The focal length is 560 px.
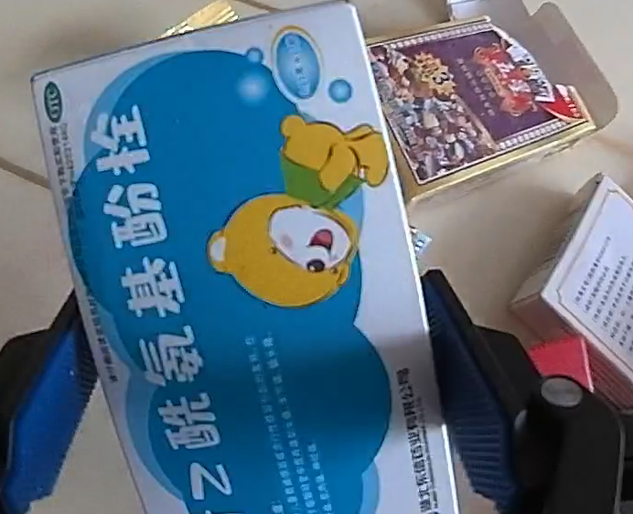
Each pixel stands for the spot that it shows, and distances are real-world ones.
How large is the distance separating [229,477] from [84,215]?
54mm

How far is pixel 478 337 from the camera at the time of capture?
0.310 feet

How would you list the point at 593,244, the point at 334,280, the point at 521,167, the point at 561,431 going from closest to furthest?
the point at 561,431, the point at 334,280, the point at 593,244, the point at 521,167

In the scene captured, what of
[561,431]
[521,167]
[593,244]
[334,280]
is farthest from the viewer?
[521,167]

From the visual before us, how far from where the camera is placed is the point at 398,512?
10.3cm

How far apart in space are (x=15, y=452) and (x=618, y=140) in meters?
0.25

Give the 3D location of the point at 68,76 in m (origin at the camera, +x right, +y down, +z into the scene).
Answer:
(-0.042, -0.030, 0.086)

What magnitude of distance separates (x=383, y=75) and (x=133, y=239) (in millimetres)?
120

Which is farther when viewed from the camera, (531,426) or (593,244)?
(593,244)

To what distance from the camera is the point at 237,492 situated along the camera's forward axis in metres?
0.10

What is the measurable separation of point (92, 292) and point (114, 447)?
0.269 ft

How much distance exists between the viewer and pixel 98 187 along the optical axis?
89 mm

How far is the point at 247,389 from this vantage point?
95mm

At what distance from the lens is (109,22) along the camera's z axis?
0.19 m

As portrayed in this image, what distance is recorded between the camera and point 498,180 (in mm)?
204

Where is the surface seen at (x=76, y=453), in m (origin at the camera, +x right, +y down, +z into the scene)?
(-0.068, 0.061, 0.149)

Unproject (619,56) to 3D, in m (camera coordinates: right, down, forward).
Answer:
(0.156, -0.092, 0.241)

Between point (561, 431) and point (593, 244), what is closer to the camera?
point (561, 431)

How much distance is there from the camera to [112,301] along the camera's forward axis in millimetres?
92

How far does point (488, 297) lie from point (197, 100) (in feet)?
0.44

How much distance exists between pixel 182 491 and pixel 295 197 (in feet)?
0.19

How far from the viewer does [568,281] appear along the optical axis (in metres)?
0.17
